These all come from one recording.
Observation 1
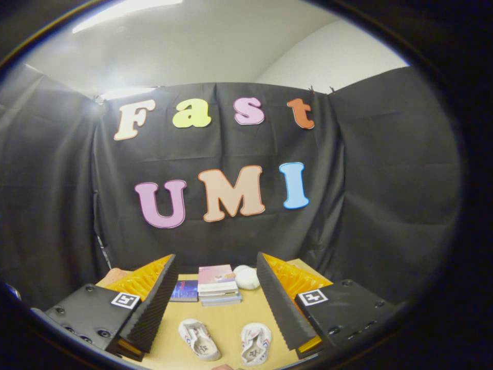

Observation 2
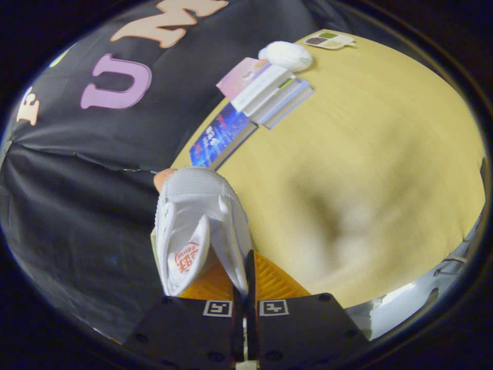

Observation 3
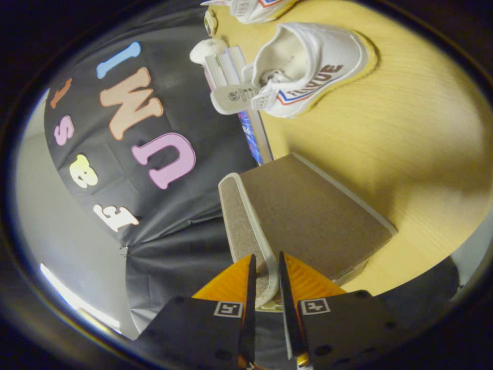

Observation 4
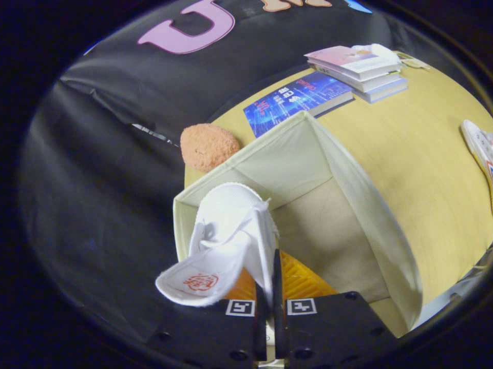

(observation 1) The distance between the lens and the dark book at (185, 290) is 55.7 cm.
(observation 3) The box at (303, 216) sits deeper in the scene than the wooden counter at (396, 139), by 7.9 cm.
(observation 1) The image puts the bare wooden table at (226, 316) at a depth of 43.5 cm.
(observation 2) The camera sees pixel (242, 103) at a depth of 34.1 cm.
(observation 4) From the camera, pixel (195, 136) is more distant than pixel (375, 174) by 18.6 cm.
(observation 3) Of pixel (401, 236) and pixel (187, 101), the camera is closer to pixel (401, 236).
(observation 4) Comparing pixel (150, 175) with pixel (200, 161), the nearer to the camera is pixel (200, 161).
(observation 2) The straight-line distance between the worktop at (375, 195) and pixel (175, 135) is 83.3 cm.
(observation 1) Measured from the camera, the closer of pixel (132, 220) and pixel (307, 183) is pixel (132, 220).
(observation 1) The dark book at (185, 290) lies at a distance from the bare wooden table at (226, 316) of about 23.4 cm.
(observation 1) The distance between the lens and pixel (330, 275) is 98.8 cm.
